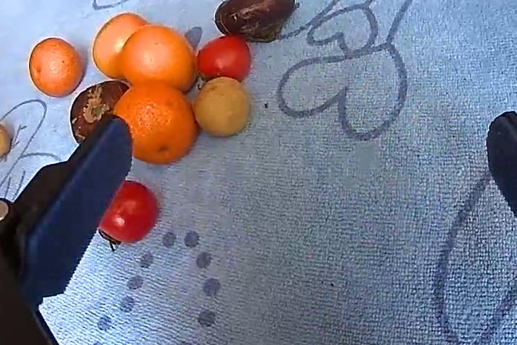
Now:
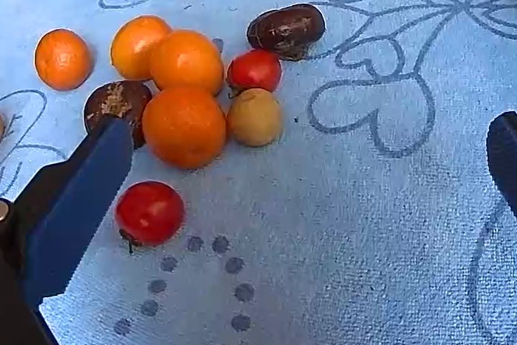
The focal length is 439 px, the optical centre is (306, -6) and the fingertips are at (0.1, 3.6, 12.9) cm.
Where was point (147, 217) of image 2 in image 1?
[123, 216]
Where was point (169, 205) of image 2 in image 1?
[143, 203]
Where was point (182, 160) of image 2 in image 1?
[151, 157]
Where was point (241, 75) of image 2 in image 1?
[208, 64]
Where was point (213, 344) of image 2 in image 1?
[181, 339]
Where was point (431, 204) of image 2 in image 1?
[399, 191]
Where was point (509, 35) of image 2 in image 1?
out of view
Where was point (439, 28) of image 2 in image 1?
out of view
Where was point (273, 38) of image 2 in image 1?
[236, 23]
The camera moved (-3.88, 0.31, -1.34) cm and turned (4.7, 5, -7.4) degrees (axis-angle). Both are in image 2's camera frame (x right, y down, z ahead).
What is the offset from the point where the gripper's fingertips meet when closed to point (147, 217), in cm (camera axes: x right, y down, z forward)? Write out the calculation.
In image 1: (123, 216)
Lens distortion: too large to triangulate
Depth by eye ≈ 15.1 cm
Right of the camera ≈ -6.3 cm
Down from the camera ≈ 8.9 cm
Offset = (right, down, depth) − fingertips = (-6.3, 8.9, 15.1) − (0.1, 3.6, 12.9) = (-6.4, 5.3, 2.2) cm
Between the fingers? no
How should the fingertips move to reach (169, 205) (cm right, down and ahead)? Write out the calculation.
In image 1: (143, 203)
Lens distortion: too large to triangulate
Depth by eye ≈ 15.8 cm
Right of the camera ≈ -5.6 cm
Down from the camera ≈ 8.6 cm
Offset = (right, down, depth) − fingertips = (-5.6, 8.6, 15.8) − (0.1, 3.6, 12.9) = (-5.7, 5.0, 2.9) cm
Between the fingers? no
